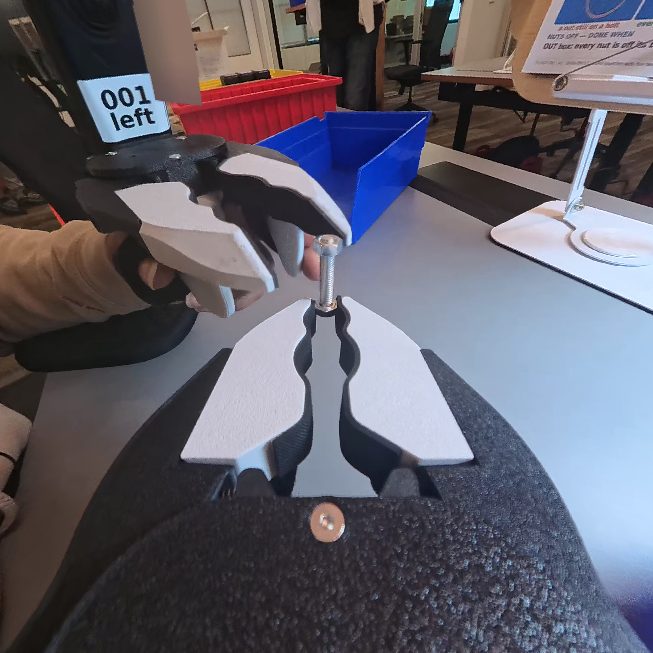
How far is it from the surface at (x=547, y=458) over to the surface at (x=171, y=372)?
Options: 22.3 cm | 31.2 cm
31.2 cm
Compute the depth of the surface at (x=54, y=365) in camera coordinates.
Options: 101.4 cm | 189.9 cm | 28.9 cm | 54.1 cm
28.9 cm
Does the camera see the surface at (x=18, y=16) at a greater distance than the surface at (x=129, y=406)?
Options: Yes | No
Yes
Can you tell me whether the surface at (x=567, y=261) or the surface at (x=171, y=372) is closer to the camera?
Options: the surface at (x=171, y=372) | the surface at (x=567, y=261)
the surface at (x=171, y=372)
Say whether the surface at (x=547, y=458) is located less than 50 cm from the camera that shot this.
Options: Yes | No
Yes
Work out how far the surface at (x=18, y=16) is from the surface at (x=17, y=89).
Options: 383.2 cm | 207.2 cm
383.2 cm
Range to the surface at (x=17, y=89)?
Options: 87.8 cm | 130.0 cm
87.8 cm
